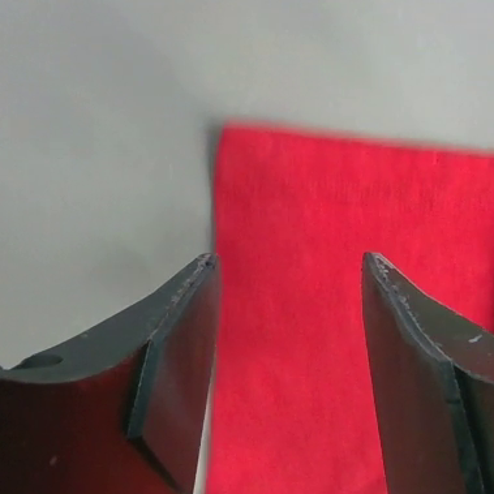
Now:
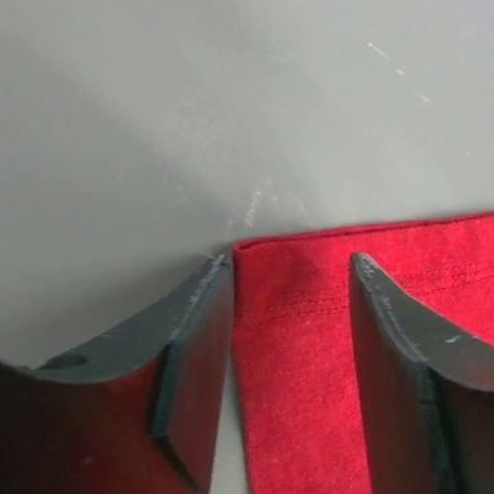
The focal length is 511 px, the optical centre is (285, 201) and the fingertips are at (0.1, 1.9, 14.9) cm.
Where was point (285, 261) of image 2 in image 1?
[265, 153]
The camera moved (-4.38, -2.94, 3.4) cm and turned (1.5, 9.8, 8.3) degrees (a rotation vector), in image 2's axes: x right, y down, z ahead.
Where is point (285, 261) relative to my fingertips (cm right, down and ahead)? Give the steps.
Match in image 1: (265, 153)
Lens distortion: small
Without the rotation = (265, 153) rotated by (-1.5, -9.8, -8.3) degrees = (170, 175)
Parallax in x = 170 - 285 = -115 px
Pixels from centre = 170 - 285 = -115 px
Depth = (focal length · move right - pixels from centre · move ahead) / parallax = (511 · (-4.38) - (-115) · 3.4) / (-115) = (-2238.18 - (-391)) / (-115) = -1847.18 / (-115) = 16.1 cm
Right of the camera = (x - centre x) · depth / focal length = (285 - 285) · 16.1 / 511 = 0.0 cm
Down from the camera = (y - centre y) · depth / focal length = (261 - 201) · 16.1 / 511 = 1.9 cm
From the fingertips = (right, down, depth) - fingertips = (0.0, 1.9, 16.1) - (0.1, 1.9, 14.9) = (-0.1, 0.0, 1.2) cm
Between the fingers? maybe
